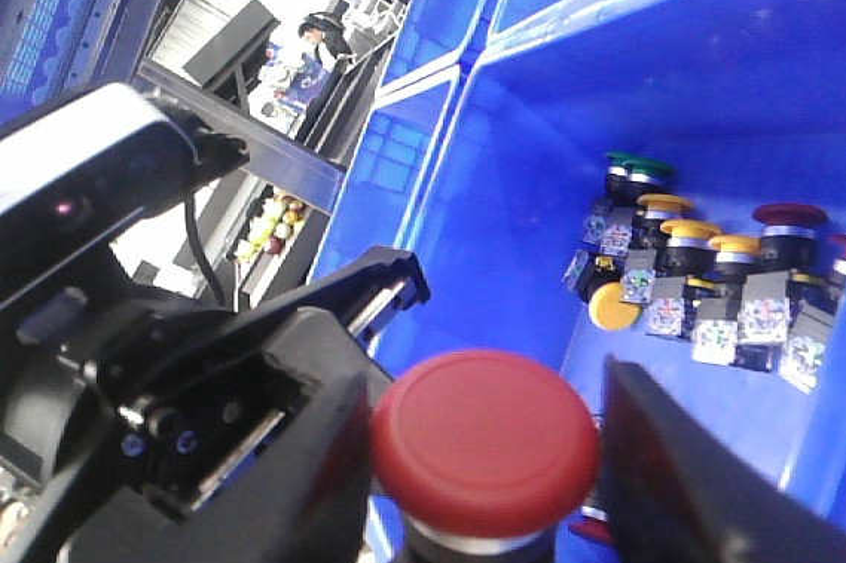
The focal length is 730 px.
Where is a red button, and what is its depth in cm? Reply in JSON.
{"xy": [483, 440], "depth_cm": 10.6}
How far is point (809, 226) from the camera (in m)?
0.372
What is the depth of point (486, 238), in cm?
59.7
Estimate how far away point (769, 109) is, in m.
0.400
